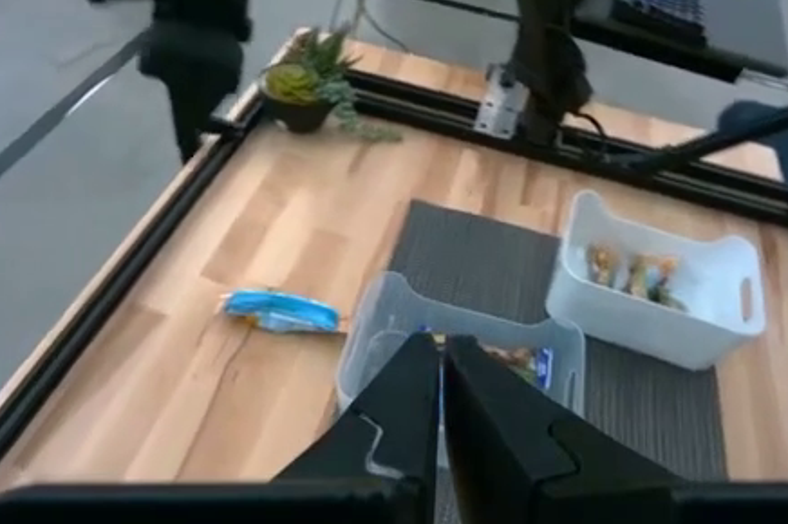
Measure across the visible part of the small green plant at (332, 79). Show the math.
Actual span ≈ 14.6 cm
Edge pixels: (309, 32), (359, 136)
Span in pixels = √((359 - 309)² + (136 - 32)²) = 115 px
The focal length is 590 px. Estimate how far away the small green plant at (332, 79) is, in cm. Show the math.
Depth = focal length × actual span / span in pixels = 590 × 14.6 / 115 = 74.9 cm
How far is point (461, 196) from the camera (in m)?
0.730
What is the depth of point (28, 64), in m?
2.210
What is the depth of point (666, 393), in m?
0.574
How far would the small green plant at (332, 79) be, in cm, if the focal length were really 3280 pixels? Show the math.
Depth = focal length × actual span / span in pixels = 3280 × 14.6 / 115 = 416.4 cm
